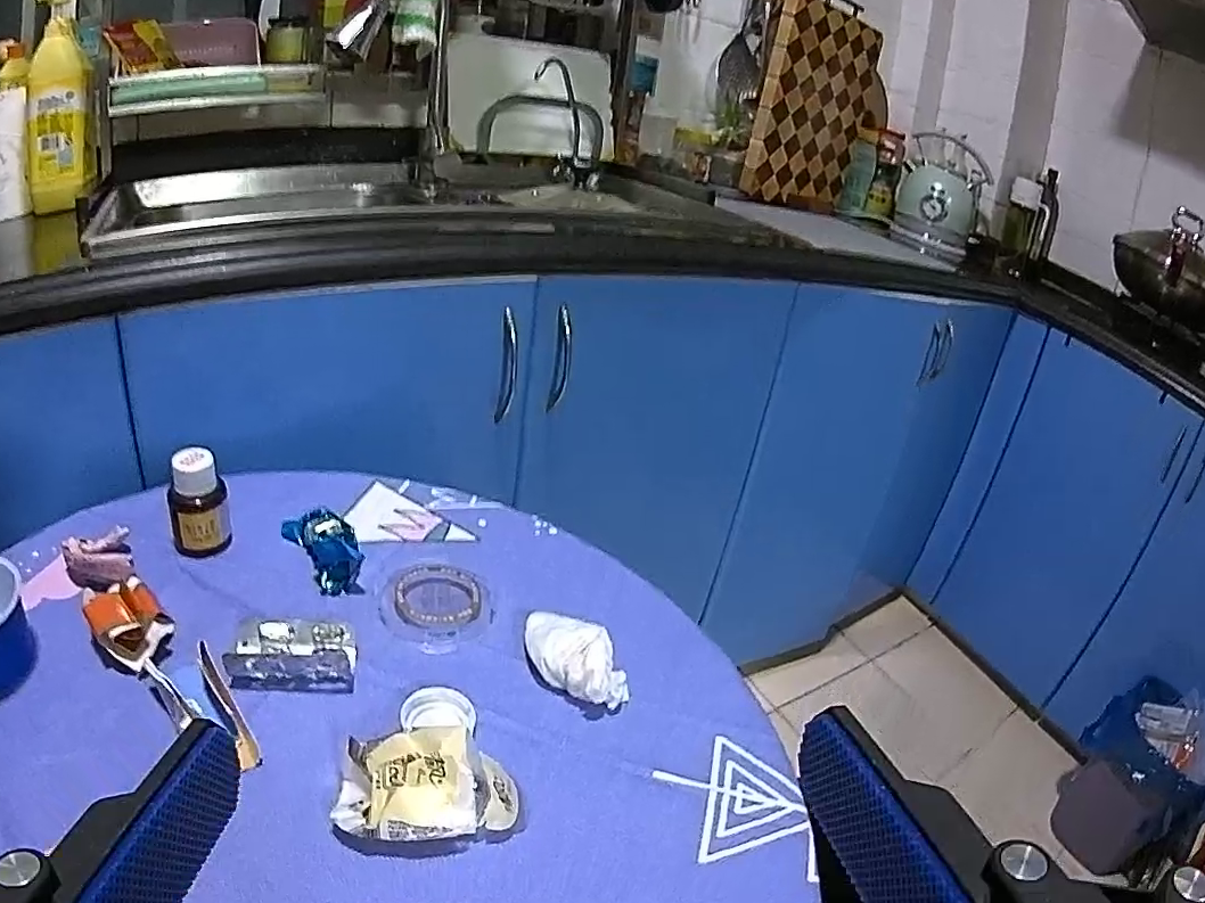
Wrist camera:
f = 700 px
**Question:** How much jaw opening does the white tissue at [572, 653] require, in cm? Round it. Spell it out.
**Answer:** Four centimetres.

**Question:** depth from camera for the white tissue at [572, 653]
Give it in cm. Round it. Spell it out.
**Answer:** Forty centimetres.

